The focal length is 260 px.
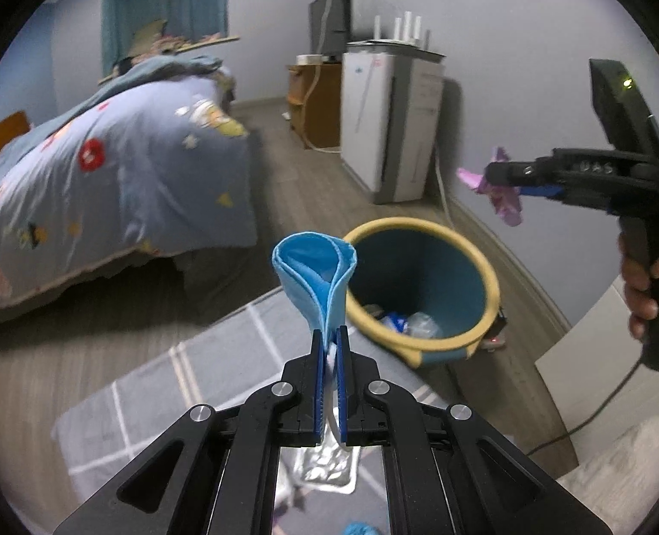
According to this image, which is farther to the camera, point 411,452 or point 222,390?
point 222,390

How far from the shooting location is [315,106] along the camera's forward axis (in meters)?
1.204

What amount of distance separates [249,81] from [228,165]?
8.662ft

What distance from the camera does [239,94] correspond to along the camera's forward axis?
91.33 inches

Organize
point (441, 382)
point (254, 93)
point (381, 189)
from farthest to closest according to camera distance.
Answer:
point (254, 93)
point (381, 189)
point (441, 382)

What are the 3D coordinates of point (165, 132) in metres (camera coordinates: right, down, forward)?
(-0.311, -0.257, 0.382)

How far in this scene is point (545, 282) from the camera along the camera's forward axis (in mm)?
571

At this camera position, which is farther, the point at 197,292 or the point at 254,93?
the point at 254,93

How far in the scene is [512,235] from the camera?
2.210 ft

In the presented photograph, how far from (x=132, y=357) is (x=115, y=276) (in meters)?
0.360

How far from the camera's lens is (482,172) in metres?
0.722

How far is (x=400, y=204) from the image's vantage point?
982 millimetres

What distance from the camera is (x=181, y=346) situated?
31.1cm

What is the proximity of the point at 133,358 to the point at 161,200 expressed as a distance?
409mm

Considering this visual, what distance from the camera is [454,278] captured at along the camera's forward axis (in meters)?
0.451

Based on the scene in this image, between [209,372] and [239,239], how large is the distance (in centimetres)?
32.8

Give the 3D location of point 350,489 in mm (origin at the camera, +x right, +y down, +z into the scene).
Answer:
(21, 226, 199)

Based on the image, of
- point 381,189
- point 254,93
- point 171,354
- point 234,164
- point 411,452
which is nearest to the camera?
point 411,452

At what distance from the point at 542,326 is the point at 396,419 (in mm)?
809

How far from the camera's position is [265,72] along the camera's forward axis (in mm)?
2208

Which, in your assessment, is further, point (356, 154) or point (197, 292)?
point (356, 154)

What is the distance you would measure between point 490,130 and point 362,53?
1.651ft

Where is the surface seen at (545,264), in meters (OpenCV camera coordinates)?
(0.612, -0.011, 0.565)
